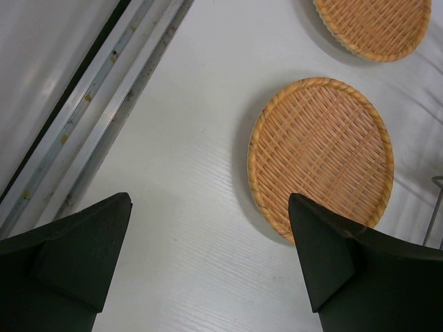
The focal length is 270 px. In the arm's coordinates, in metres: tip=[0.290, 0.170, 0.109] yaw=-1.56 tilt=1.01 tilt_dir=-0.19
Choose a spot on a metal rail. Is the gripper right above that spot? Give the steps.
Metal rail: at (104, 104)
Spot straight below the gripper: (183, 197)
Gap right in the picture ≈ -0.072 m
Gap up in the picture ≈ 0.089 m
Picture right, in the arm's axes = (cos(yaw), sin(yaw)) = (cos(-1.56), sin(-1.56)) = (0.011, -1.000)
Picture up, in the arm's axes = (-sin(yaw), cos(yaw)) = (1.000, 0.011)
Move = gap right * picture right + gap up * picture up = -0.072 * (0.011, -1.000) + 0.089 * (1.000, 0.011) = (0.088, 0.073) m
Target = tip + move = (0.290, 0.170) + (0.088, 0.073) = (0.378, 0.243) m
Length of the move = sqrt(0.088^2 + 0.073^2) = 0.114 m
Lined up (within 0.02 m)? 0.114 >= 0.02, so no
